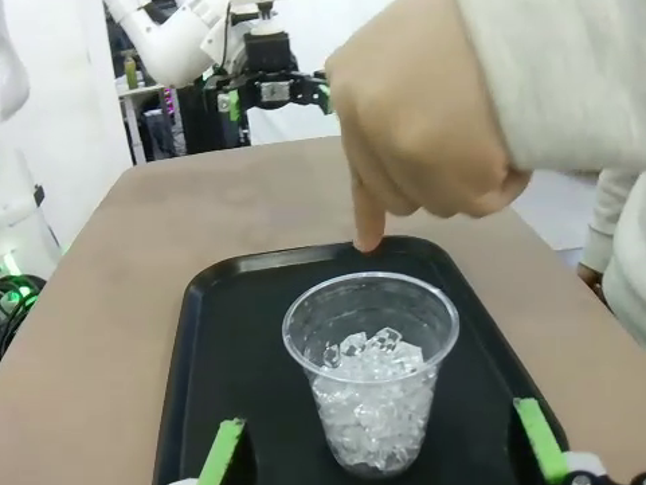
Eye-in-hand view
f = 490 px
Question: please estimate depth for the spot at (x=63, y=480)
(A) 44.3 centimeters (B) 28.4 centimeters
Answer: B

Question: Does the spot at (x=121, y=195) fall at a range of less than 100 centimeters from the camera?
(A) Yes (B) No
Answer: A

Question: How far into the scene is the spot at (x=414, y=93), counting from the camera?
(A) 14.3 centimeters (B) 9.6 centimeters
Answer: A

Question: Tell me the distance from the viewpoint to the spot at (x=304, y=405).
(A) 17.6 centimeters (B) 33.0 centimeters
Answer: B

